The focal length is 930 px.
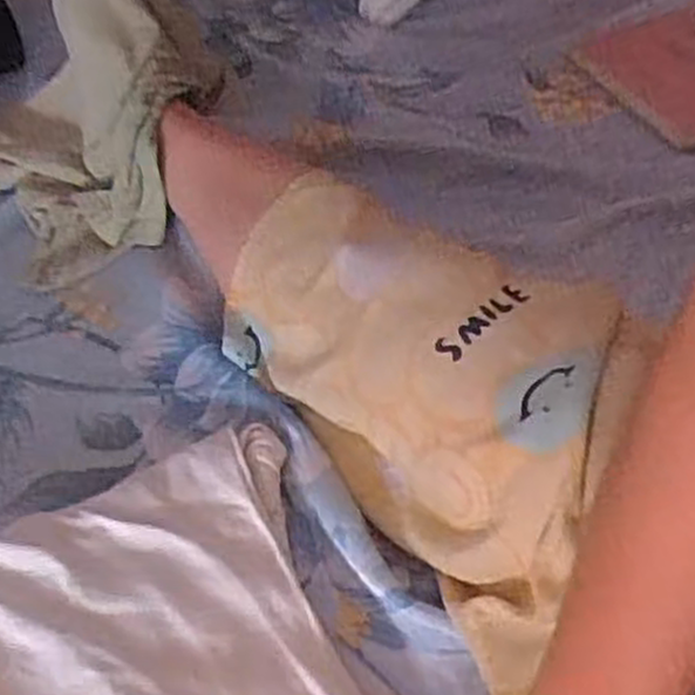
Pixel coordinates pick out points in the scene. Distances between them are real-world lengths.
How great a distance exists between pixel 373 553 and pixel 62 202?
16.79 inches

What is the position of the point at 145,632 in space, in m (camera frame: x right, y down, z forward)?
(-0.117, 0.165, 0.530)

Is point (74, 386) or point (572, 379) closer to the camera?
point (572, 379)

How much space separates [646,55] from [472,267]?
1.629 feet

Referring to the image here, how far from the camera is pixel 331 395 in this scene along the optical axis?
22.93 inches

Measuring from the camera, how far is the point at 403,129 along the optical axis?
833 mm

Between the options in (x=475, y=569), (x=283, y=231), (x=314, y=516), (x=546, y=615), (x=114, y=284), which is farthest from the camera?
(x=114, y=284)

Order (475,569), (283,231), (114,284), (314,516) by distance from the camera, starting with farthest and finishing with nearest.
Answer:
(114,284), (283,231), (314,516), (475,569)

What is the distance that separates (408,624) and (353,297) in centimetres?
20.0

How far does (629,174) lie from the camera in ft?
2.656

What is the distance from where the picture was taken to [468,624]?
0.499 metres

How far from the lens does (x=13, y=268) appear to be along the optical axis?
0.739 meters

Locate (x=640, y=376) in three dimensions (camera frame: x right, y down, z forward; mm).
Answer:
(146, 15, 485)

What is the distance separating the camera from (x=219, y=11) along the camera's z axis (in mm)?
992

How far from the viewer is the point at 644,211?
2.536 feet

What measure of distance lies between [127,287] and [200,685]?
340 mm

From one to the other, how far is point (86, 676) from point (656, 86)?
72.0 centimetres

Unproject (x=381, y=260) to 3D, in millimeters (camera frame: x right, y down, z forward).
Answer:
(21, -54, 585)

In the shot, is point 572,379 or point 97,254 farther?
point 97,254

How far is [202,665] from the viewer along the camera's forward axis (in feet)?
1.693

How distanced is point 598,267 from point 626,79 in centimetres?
27.1

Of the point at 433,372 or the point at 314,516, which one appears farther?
the point at 314,516

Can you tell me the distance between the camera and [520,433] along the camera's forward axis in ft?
1.611
